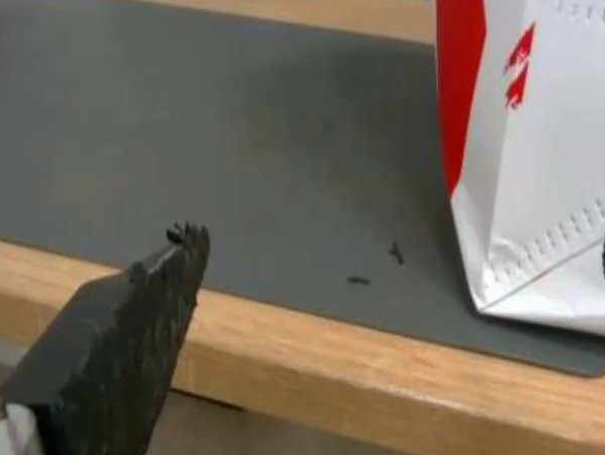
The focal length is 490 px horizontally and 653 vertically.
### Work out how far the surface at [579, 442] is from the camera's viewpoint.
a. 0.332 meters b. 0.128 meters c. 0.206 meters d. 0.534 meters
c

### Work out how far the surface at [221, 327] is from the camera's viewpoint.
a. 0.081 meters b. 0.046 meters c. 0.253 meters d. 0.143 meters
c

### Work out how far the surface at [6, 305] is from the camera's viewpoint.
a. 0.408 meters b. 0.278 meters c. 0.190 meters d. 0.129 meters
b

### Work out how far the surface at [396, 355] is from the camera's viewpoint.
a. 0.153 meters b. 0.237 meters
b

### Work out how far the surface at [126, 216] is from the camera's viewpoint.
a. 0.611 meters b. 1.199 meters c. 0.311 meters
c

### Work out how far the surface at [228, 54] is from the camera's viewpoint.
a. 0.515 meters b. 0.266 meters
a

